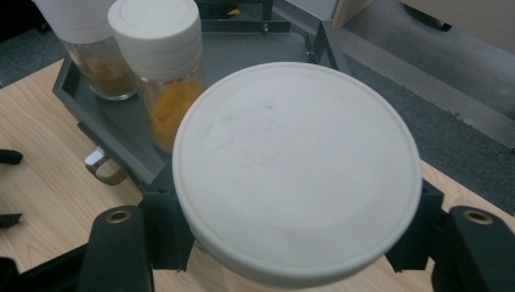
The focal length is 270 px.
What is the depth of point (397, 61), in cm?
142.7
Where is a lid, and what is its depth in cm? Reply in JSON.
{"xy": [296, 174], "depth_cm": 7.2}
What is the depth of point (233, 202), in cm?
6.8
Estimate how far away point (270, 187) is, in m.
0.070
